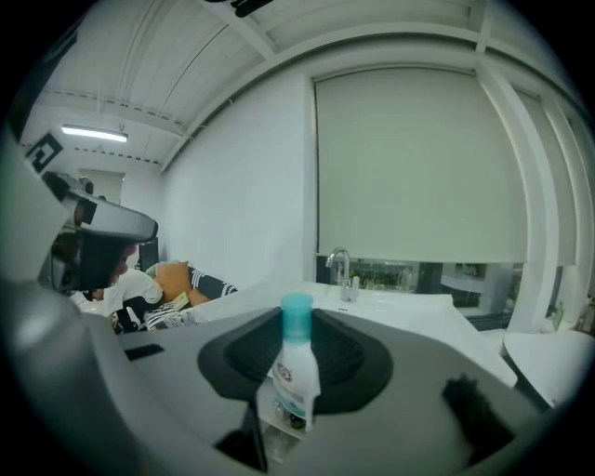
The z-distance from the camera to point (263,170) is 0.902 m.
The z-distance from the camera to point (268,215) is 0.882 m.
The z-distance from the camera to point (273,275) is 0.872 m.
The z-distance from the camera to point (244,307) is 0.565 m.
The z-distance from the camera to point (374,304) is 0.549 m.
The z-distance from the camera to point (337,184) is 0.851 m.
